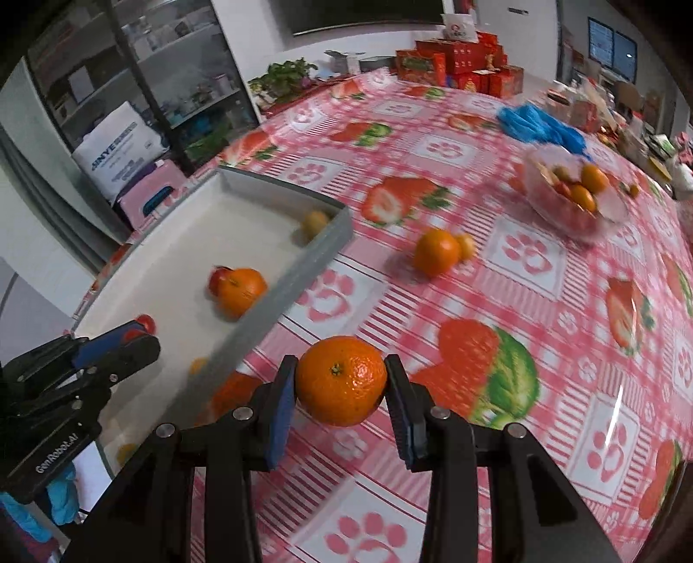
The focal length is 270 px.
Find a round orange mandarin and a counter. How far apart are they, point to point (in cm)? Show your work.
Round orange mandarin: at (341, 380), depth ~ 9.3 cm
Counter: at (541, 346), depth ~ 14.2 cm
Offset in the image plane ~ 13.8 cm
Depth offset = 14.2 - 9.3 = 4.9 cm
Distance = sqrt(offset in the image plane**2 + depth offset**2) = sqrt(13.8**2 + 4.9**2) = 14.6 cm
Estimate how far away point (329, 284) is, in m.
0.202
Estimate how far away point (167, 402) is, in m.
0.168
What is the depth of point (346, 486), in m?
0.126
